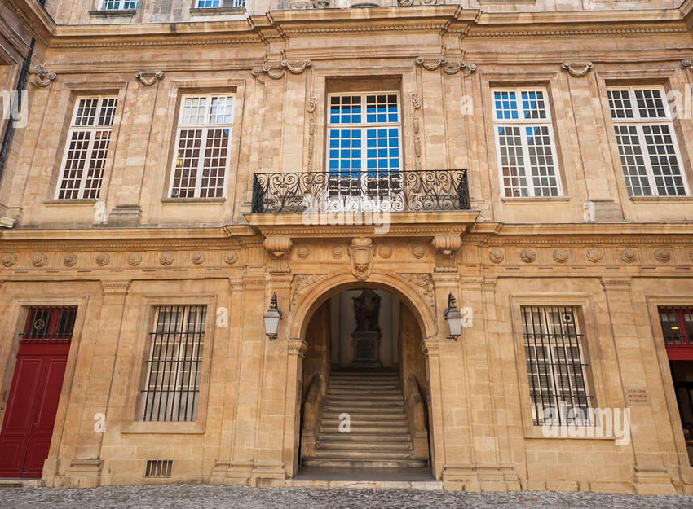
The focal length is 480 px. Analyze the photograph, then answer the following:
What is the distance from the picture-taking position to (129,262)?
1000 cm

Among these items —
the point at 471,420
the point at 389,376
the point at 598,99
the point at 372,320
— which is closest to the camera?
the point at 471,420

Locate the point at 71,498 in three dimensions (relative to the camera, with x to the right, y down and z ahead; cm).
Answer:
(-437, 387, 762)

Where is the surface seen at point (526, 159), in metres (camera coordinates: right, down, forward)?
(3.99, -2.12, 10.59)

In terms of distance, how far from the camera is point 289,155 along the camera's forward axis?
10.3 meters

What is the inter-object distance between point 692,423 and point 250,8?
1447 centimetres

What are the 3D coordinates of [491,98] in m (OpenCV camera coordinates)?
(3.34, -3.59, 10.98)

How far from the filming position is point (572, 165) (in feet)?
33.5

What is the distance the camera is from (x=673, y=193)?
401 inches

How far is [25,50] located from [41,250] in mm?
4891

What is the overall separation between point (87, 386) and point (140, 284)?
2.17m

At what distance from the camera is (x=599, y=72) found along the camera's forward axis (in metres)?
10.9

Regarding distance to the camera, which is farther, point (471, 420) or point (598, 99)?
point (598, 99)

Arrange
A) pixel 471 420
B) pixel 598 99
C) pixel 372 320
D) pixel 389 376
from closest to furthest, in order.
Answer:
pixel 471 420
pixel 598 99
pixel 389 376
pixel 372 320

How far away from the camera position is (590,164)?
10186mm

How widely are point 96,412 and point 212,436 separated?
228 cm

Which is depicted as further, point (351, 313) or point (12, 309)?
point (351, 313)

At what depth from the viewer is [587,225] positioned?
9.37 m

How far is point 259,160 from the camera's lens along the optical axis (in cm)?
1046

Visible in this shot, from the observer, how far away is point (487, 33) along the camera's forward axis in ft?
36.6

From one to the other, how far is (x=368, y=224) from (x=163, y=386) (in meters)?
5.18

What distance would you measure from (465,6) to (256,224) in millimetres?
7603

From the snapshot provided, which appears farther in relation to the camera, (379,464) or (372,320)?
(372,320)
